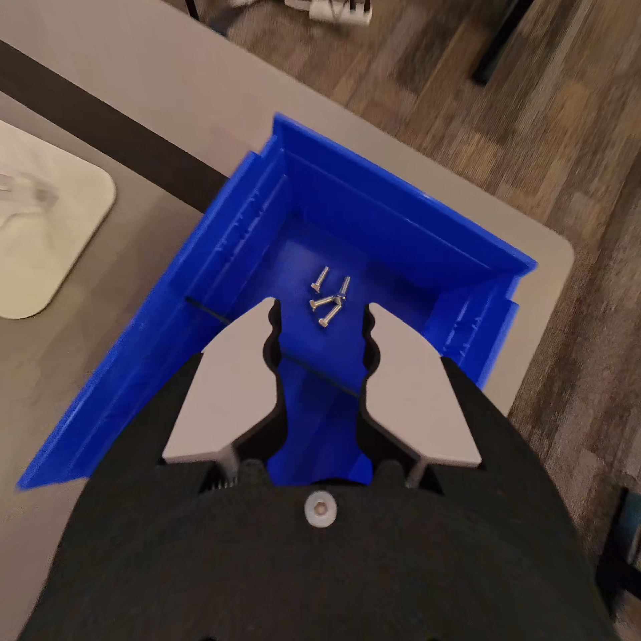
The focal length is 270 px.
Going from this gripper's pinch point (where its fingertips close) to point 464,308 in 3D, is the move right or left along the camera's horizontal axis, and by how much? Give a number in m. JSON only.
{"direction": "right", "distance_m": 0.125}

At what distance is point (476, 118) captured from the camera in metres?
1.200

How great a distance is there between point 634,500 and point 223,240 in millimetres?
1690

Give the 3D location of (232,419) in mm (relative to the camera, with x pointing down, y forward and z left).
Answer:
(26, 71, 23)

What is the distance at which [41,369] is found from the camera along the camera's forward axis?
0.818 feet

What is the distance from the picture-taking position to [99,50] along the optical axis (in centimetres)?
29.0

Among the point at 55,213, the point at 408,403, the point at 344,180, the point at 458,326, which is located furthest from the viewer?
the point at 55,213

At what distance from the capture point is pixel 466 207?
0.304m

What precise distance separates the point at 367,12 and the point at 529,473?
1.759 m

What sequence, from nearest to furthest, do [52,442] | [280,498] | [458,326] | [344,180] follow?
1. [280,498]
2. [52,442]
3. [344,180]
4. [458,326]

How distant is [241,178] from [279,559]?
0.656ft

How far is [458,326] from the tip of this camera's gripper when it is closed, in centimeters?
14.5

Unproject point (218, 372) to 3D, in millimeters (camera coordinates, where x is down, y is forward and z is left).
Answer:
(16, 85, 32)

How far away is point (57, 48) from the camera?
0.287 metres

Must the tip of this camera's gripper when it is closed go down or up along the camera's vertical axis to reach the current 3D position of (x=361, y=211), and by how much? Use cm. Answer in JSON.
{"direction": "up", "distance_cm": 8.6}

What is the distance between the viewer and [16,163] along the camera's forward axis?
264mm

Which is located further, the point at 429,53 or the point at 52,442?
the point at 429,53

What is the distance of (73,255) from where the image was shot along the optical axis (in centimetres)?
26.0

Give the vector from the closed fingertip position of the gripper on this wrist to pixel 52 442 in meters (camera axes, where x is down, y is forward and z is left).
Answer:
(0.077, 0.007, 0.153)

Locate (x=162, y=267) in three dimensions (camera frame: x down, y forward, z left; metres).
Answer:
(-0.053, 0.270, 0.159)

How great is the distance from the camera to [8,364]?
0.811 ft

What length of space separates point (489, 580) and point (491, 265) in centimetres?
21.5

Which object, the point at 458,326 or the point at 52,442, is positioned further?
the point at 458,326

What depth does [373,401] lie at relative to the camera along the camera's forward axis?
0.076 meters

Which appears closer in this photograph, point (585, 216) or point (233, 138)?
point (233, 138)

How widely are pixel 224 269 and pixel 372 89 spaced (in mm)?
1388

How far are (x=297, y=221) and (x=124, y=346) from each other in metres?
0.195
